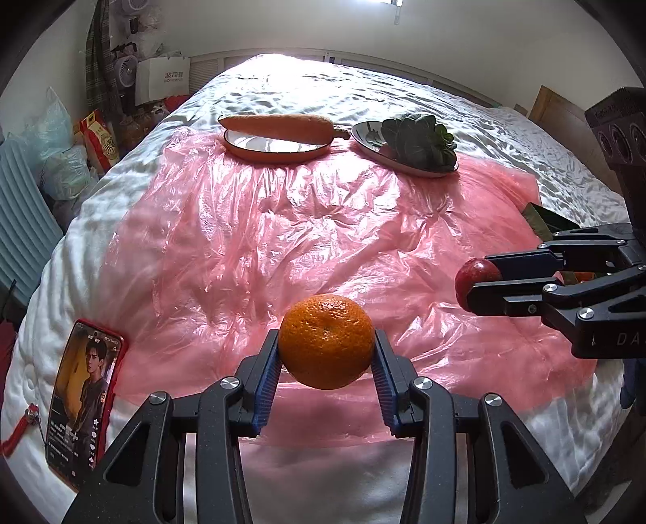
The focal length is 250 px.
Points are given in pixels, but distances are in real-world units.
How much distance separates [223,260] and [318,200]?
0.121 meters

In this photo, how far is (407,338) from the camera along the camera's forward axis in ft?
0.530

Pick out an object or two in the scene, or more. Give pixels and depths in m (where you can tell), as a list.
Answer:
- phone [84,399]
- dark-rimmed plate [365,139]
- bed [504,133]
- pink plastic sheet [307,225]: 0.228 m
- carrot [278,127]: 0.316 m
- orange-rimmed plate [274,147]

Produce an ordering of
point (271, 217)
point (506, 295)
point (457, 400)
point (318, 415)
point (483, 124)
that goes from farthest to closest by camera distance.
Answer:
1. point (483, 124)
2. point (271, 217)
3. point (318, 415)
4. point (506, 295)
5. point (457, 400)

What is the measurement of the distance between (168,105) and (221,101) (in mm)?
1360

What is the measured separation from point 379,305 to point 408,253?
0.068 meters

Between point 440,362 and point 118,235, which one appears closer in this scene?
point 440,362

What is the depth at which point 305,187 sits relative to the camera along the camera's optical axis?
0.266 meters

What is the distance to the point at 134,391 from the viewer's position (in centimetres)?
12.2

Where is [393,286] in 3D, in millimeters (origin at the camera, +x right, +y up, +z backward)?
(54, -12, -189)

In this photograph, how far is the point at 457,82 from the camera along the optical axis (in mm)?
1378

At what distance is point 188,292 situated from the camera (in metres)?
0.169

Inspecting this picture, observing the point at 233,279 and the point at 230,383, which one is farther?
the point at 233,279

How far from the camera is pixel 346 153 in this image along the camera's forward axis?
334 millimetres

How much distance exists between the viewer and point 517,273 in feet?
0.403

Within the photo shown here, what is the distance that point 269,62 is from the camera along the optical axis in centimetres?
79.4

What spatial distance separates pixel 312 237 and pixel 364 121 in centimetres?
35.3

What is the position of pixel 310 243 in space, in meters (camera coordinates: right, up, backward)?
(-0.012, 0.025, -0.212)
